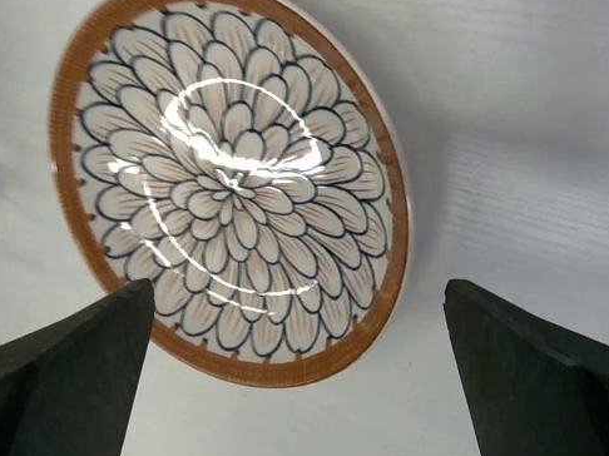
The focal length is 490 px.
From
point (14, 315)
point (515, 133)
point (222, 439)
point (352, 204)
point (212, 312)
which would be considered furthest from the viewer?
point (14, 315)

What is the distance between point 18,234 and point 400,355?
0.297 m

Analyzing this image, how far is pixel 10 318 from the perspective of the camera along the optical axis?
425 mm

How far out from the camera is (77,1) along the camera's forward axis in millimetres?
267

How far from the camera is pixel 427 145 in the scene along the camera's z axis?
215 mm

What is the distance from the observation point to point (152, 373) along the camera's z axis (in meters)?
0.364

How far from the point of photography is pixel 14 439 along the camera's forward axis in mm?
79

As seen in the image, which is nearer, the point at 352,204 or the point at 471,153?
the point at 471,153

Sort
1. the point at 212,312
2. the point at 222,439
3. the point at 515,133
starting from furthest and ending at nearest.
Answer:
the point at 222,439 > the point at 212,312 > the point at 515,133

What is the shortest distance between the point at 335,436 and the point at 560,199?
0.643 feet

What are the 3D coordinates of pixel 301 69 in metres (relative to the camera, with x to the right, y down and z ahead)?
(-0.001, -0.068, 0.210)

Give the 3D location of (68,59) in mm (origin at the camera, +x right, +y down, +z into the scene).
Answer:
(-118, -84, 242)

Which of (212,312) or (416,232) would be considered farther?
(212,312)

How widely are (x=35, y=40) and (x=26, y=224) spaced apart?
0.139 meters

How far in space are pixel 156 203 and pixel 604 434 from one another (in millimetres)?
254

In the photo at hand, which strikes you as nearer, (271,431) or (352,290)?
(352,290)

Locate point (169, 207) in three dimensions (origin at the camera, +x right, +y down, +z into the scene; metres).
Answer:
(-0.078, -0.012, 0.284)

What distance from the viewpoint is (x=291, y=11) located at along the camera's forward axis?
181 millimetres

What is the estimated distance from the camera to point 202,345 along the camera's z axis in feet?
0.928

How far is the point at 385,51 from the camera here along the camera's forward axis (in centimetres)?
20.7

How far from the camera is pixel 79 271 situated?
1.168ft

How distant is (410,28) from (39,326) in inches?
14.77

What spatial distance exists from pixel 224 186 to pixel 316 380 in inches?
4.32
